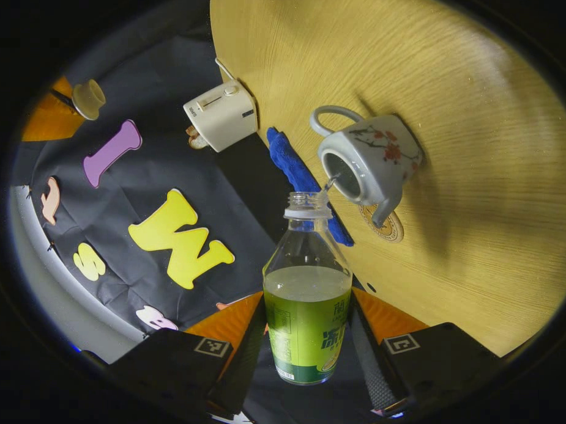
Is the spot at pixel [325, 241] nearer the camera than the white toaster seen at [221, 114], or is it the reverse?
The spot at pixel [325, 241] sits closer.
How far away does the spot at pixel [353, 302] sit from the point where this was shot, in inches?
It's roughly 4 in from the lens.
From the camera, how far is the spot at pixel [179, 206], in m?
Approximately 0.56 m.
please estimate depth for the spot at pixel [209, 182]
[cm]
Close to 57 cm.
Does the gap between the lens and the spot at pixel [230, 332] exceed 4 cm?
yes
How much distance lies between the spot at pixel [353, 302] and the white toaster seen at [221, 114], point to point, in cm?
43 cm or so.
